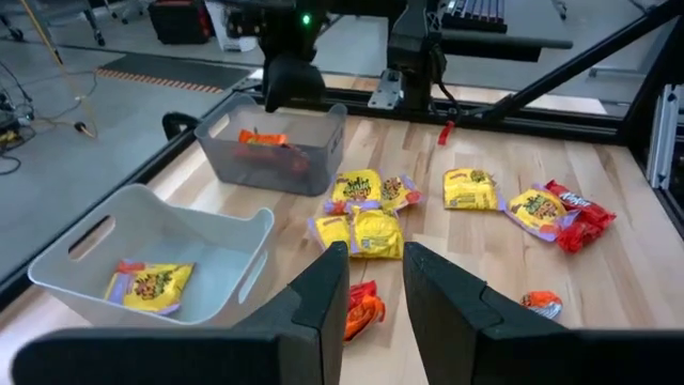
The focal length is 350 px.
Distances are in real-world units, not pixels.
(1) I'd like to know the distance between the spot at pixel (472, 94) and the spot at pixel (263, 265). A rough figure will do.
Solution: 571 mm
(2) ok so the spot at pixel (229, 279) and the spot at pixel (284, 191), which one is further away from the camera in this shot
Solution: The spot at pixel (284, 191)
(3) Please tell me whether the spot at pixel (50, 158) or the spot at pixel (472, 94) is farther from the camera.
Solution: The spot at pixel (50, 158)
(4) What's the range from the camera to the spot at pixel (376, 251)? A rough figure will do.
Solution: 392 mm
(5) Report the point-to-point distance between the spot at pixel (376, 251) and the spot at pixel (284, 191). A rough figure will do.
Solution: 178 mm
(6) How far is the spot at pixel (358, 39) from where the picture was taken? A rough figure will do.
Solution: 3613 mm
